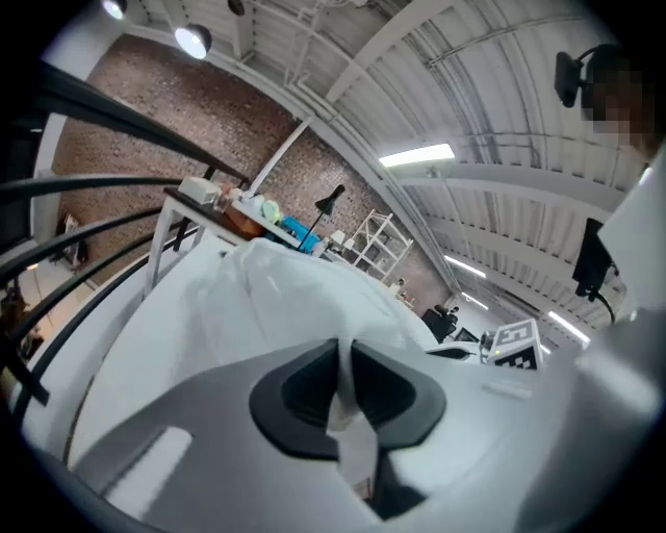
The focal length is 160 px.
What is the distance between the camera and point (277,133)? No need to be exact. Point (277,133) has a depth from the camera of 215 centimetres.
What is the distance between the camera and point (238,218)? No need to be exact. Point (238,218) has a depth from the camera of 69 centimetres.
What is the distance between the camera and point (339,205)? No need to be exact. Point (339,205) has a depth from the camera of 308 centimetres.
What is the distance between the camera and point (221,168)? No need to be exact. Point (221,168) has a depth from the camera of 104 centimetres.
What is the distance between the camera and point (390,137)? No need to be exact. Point (390,137) has a depth from the camera of 220 centimetres.
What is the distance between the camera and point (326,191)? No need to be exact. Point (326,191) has a depth from the camera of 286 centimetres.
